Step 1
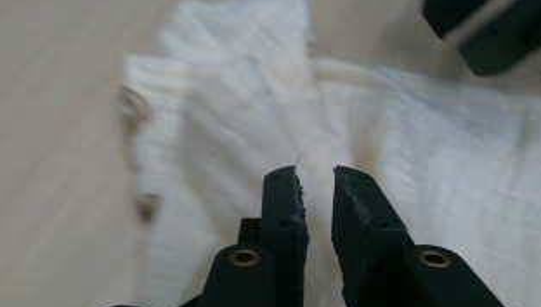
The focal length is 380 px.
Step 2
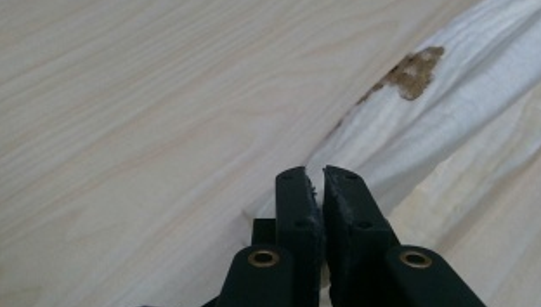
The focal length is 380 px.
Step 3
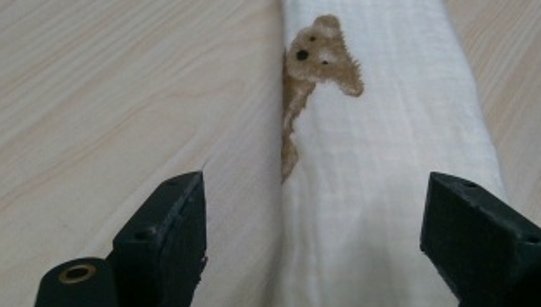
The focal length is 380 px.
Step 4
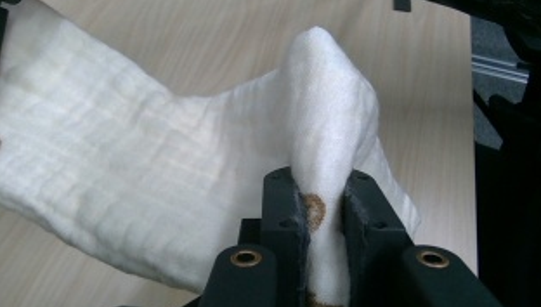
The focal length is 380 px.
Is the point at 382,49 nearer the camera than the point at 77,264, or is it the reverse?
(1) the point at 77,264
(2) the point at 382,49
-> 1
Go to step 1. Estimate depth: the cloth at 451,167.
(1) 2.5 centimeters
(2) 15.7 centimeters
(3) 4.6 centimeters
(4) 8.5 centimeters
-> 2
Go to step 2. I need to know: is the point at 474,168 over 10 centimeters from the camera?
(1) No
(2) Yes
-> 2
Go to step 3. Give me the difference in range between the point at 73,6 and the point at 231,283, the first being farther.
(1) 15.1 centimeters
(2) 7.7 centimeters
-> 2
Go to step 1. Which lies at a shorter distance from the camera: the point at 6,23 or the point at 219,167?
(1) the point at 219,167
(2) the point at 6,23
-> 1
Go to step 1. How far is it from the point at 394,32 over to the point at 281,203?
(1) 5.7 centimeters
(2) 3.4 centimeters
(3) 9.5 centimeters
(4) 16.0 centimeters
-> 4
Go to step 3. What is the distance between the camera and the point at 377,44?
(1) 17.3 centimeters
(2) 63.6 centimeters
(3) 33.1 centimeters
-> 1
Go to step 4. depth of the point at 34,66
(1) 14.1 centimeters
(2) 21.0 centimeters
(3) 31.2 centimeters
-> 1
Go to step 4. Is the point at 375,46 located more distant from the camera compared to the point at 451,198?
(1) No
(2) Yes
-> 2
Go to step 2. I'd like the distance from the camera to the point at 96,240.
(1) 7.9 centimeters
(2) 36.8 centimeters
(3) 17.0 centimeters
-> 3
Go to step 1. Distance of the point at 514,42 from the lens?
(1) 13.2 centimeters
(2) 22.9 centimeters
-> 1
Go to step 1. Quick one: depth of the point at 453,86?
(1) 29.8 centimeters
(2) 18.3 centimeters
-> 2
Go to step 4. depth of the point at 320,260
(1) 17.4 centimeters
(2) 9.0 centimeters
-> 2
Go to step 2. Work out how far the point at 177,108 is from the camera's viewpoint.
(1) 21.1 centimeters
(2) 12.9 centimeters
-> 1
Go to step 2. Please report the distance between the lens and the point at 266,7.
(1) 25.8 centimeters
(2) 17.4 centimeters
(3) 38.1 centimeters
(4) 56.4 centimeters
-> 1
